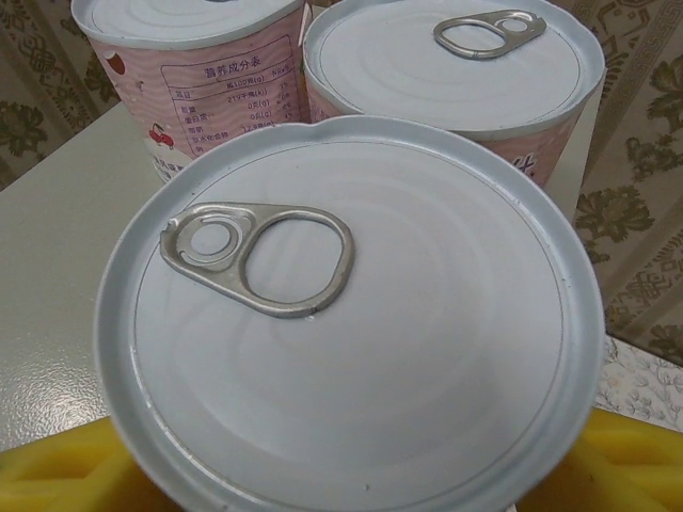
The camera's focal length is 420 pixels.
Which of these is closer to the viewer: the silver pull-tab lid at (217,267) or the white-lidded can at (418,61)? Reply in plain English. When the silver pull-tab lid at (217,267) and the white-lidded can at (418,61) are compared by distance to the camera, the closer is the silver pull-tab lid.
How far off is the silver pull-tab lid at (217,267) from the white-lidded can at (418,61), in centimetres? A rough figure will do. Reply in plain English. The actual distance between the white-lidded can at (418,61) and the silver pull-tab lid at (217,267) is close to 8 cm.
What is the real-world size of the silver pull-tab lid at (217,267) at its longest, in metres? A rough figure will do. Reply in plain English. The physical length of the silver pull-tab lid at (217,267) comes to roughly 0.03 m.
